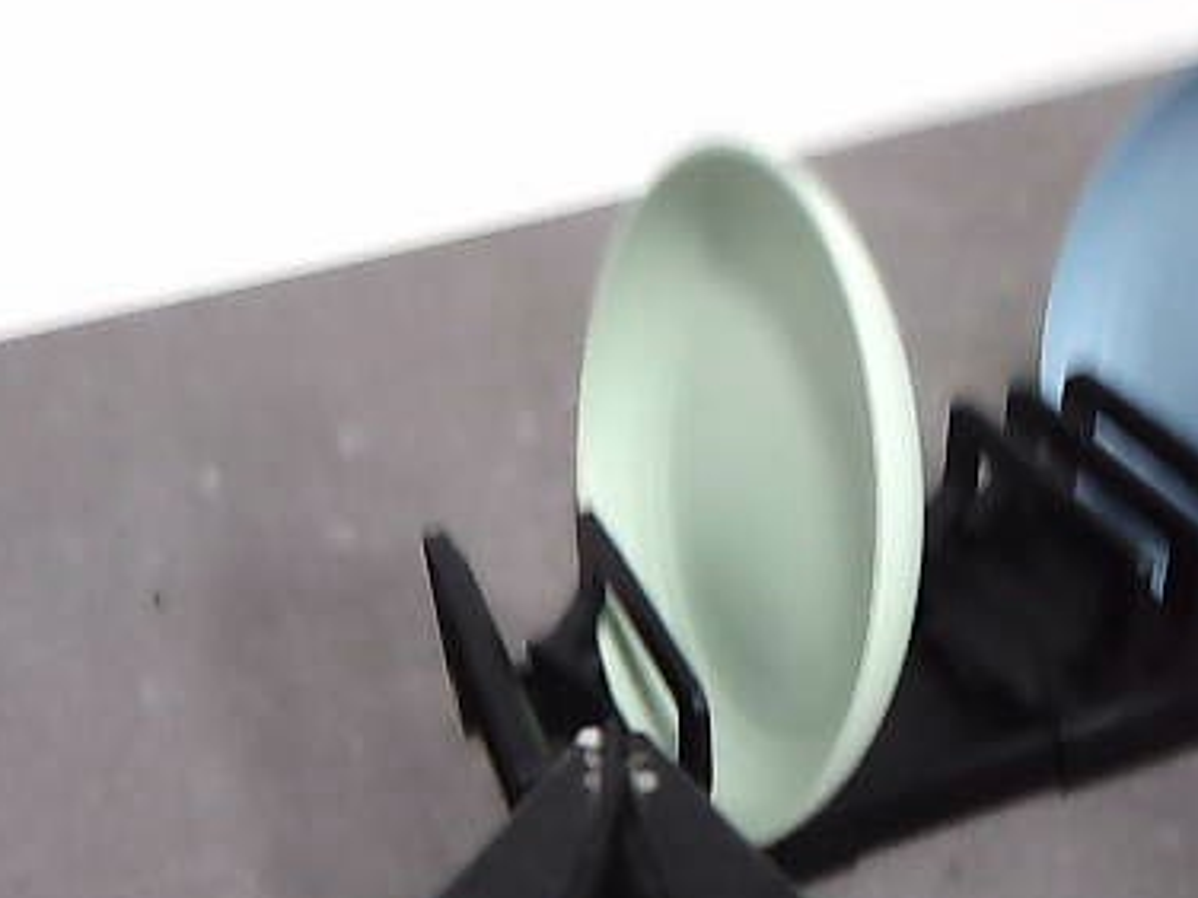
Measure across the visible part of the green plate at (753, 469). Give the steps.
True size ≈ 19.2 cm
Edge pixels: (712, 147), (792, 830)
Apparent size = √((792 − 712)² + (830 − 147)²) = 688 px
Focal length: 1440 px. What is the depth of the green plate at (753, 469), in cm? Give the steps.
Distance = focal length × true size ÷ apparent size = 1440 × 19.2 ÷ 688 = 40.2 cm
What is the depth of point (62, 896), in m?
0.45
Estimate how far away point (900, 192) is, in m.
0.80
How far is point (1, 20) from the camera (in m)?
0.70
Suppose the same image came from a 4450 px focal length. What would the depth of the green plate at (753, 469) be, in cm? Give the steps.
Distance = focal length × true size ÷ apparent size = 4450 × 19.2 ÷ 688 = 124.2 cm
